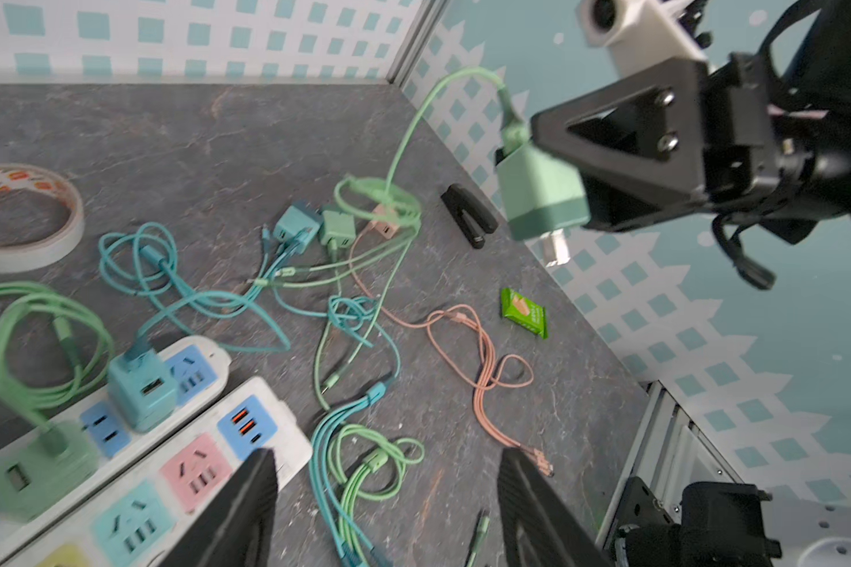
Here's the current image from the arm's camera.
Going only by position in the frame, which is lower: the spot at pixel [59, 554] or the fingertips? the spot at pixel [59, 554]
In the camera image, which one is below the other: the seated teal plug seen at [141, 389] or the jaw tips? the jaw tips
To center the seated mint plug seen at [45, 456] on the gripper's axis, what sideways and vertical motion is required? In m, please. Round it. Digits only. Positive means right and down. -0.18, 0.09
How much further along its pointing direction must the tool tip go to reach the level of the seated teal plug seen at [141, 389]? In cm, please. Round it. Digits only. 11
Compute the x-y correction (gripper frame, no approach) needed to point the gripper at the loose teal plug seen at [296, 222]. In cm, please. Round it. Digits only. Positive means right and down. -10, 8
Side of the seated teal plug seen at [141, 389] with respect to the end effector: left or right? left
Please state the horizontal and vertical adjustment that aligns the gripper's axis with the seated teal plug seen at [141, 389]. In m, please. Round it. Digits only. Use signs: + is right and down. -0.15, 0.09
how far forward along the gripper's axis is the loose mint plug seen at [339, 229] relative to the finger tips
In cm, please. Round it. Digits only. 36
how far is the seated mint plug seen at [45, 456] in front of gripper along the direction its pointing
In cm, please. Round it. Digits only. 7
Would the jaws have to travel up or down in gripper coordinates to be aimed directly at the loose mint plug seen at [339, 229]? down
